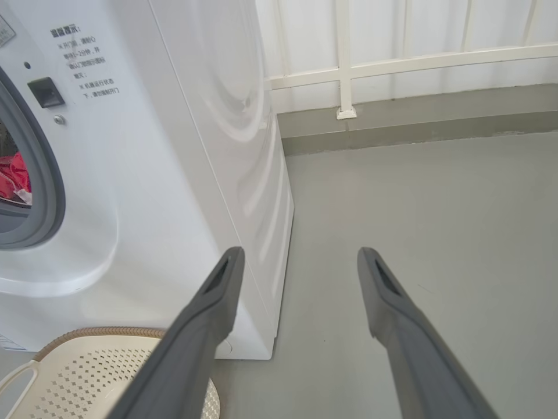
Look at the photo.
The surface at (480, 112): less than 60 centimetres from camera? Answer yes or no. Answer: no
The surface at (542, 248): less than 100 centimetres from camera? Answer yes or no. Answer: yes
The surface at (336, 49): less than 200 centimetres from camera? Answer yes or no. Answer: yes
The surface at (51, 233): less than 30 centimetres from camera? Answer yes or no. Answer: no
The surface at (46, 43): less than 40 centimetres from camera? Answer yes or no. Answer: yes
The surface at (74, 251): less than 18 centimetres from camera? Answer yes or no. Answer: no
